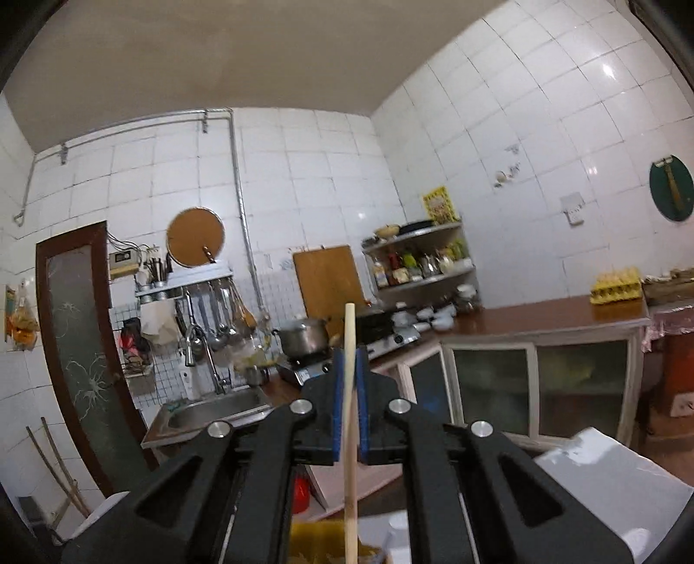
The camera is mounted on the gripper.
(1) Estimate the real-world distance between the surface at (x=382, y=480) and the surface at (x=538, y=453). I need it in cm. Tell me briefly.
Solution: Somewhere around 85.0 cm.
(2) Which one is more distant from the lens: the surface at (x=460, y=461) or the surface at (x=305, y=145)? Answer in a sentence.
Solution: The surface at (x=305, y=145) is deeper.
(3) In this picture, how far from the camera is the surface at (x=382, y=480) (cm)? Answer in a sentence.
Solution: It's 114.4 cm away.
(4) how far is it the surface at (x=460, y=461) to the surface at (x=314, y=113)
I need it in cm. Tell me briefly.
Solution: Around 250.6 cm.
(5) The surface at (x=380, y=475) is it farther from camera than the surface at (x=314, y=113)?
Solution: No
(6) Please compute the straight-line distance between the surface at (x=305, y=145) and the surface at (x=380, y=475). I need it in cm. Tell me briefly.
Solution: About 229.7 cm, straight-line.
(7) Nearer to camera: the surface at (x=550, y=271), or the surface at (x=538, y=453)? Answer in a sentence.
Solution: That's the surface at (x=538, y=453).
